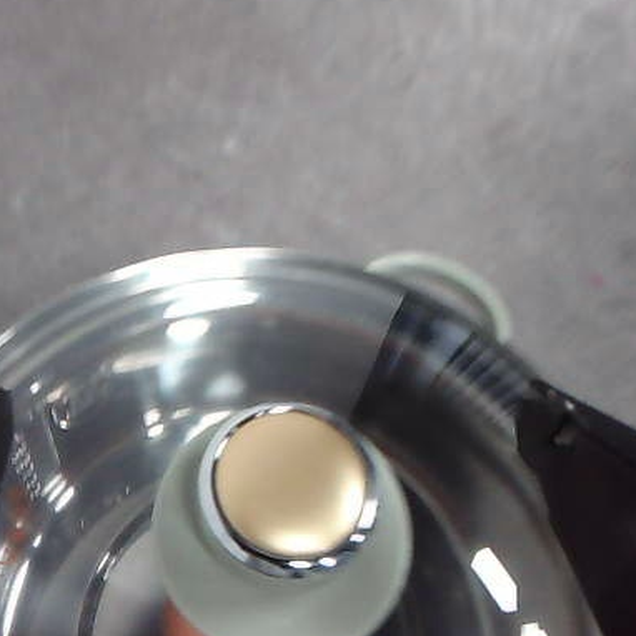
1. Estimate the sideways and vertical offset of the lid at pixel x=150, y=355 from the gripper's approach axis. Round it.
It's 0.05 metres left and 0.07 metres down in the gripper's frame.
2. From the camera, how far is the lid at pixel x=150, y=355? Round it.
The lid at pixel x=150, y=355 sits about 0.29 metres away.
